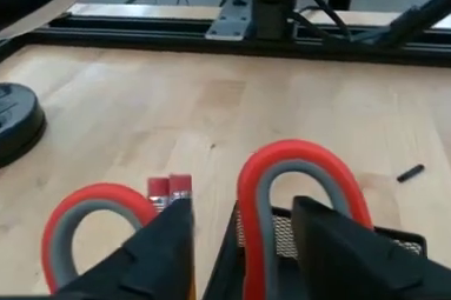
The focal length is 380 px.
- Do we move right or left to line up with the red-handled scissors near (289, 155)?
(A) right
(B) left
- A
